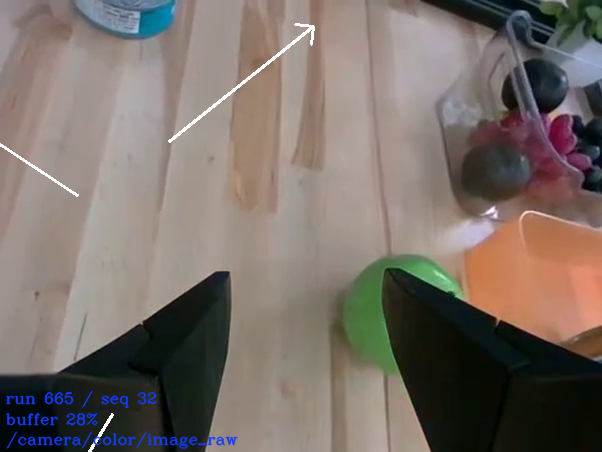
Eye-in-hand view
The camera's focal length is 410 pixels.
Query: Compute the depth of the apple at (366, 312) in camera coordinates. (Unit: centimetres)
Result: 26.3 cm
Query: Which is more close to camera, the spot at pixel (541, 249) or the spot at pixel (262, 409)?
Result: The spot at pixel (262, 409)
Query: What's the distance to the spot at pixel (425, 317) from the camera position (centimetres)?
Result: 8.4 cm
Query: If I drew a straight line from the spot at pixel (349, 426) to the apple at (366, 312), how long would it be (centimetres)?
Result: 8.5 cm
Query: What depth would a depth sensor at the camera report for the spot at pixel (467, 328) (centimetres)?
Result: 7.4 cm
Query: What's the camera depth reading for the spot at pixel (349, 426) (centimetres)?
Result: 28.2 cm
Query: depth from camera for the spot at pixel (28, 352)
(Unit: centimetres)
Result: 22.3 cm
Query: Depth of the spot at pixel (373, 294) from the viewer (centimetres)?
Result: 26.4 cm
